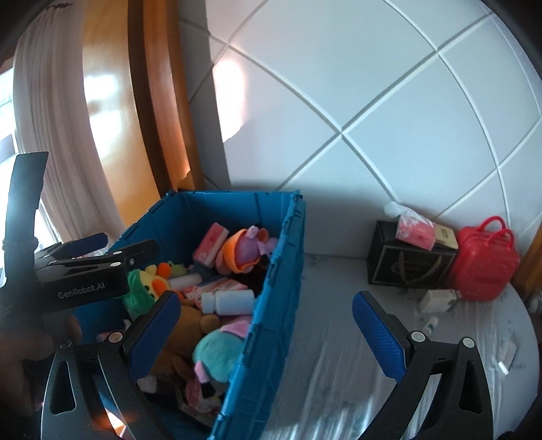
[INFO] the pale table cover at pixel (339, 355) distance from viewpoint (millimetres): 442
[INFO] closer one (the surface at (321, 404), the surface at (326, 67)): surface at (321, 404)
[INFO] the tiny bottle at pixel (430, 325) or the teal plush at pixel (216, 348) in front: teal plush
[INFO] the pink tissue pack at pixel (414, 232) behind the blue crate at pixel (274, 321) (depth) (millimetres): 204
